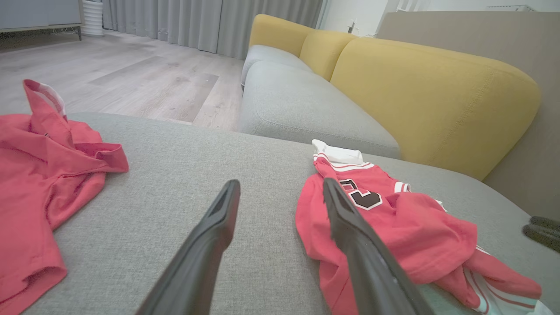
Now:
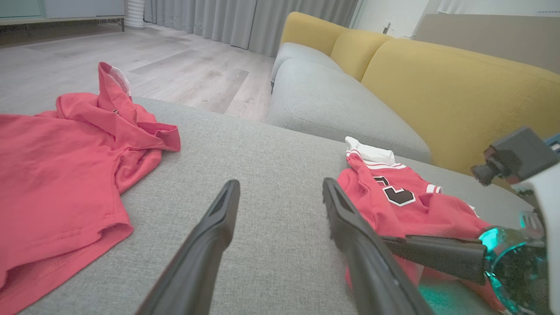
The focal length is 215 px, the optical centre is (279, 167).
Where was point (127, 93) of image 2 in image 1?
[61, 112]
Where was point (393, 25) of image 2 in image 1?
[357, 24]
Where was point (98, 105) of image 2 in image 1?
[29, 127]
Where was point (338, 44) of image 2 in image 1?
[306, 45]
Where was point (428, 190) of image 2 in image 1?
[395, 188]
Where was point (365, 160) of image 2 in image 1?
[333, 162]
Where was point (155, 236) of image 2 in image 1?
[94, 277]
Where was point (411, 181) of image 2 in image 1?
[380, 180]
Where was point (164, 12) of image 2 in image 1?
[125, 18]
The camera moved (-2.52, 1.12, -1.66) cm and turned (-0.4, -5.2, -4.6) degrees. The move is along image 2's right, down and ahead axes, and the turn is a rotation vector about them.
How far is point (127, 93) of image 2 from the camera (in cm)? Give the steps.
Same point in image 1: (61, 112)
Lens distortion: too large to triangulate
Depth by eye: about 26.8 cm
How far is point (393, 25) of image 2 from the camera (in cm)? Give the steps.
Same point in image 1: (357, 24)
Lens distortion: small
Without the rotation = (357, 24) rotated by (0.4, 5.2, 4.6) degrees = (392, 24)
Parallax in x = 392 - 393 = -1 px, too small to triangulate
Depth by eye: about 191.5 cm
